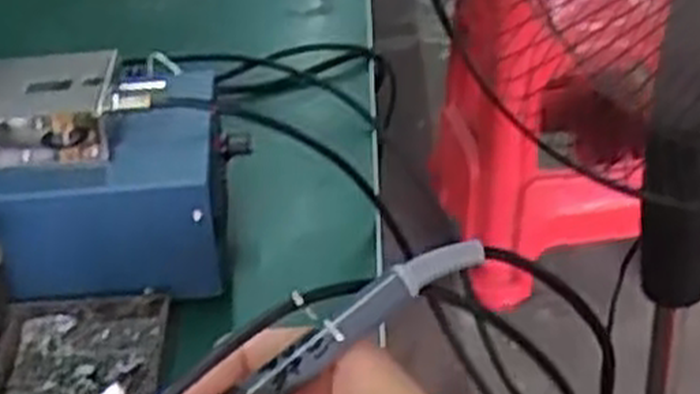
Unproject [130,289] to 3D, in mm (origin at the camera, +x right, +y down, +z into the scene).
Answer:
(-101, 43, 463)

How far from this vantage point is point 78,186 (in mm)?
441

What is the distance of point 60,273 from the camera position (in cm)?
45.6

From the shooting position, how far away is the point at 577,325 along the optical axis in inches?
67.05

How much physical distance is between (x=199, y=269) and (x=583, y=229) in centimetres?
120.4

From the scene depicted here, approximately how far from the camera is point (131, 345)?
44.5cm

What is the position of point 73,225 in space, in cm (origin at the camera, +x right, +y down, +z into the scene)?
(-12.2, 1.3, 44.5)

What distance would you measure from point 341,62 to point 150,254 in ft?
0.889

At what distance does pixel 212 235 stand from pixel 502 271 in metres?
1.226

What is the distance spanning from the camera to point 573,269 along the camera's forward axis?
1702mm

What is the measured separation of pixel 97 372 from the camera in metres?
0.428

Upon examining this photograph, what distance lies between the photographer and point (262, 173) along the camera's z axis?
53.3cm

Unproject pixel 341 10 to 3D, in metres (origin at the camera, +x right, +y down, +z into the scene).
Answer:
(-0.007, -0.143, 0.780)

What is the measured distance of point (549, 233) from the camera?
1597 mm

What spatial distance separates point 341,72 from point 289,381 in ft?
1.258

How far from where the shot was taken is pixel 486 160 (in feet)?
5.225

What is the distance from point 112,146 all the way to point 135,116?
18 mm
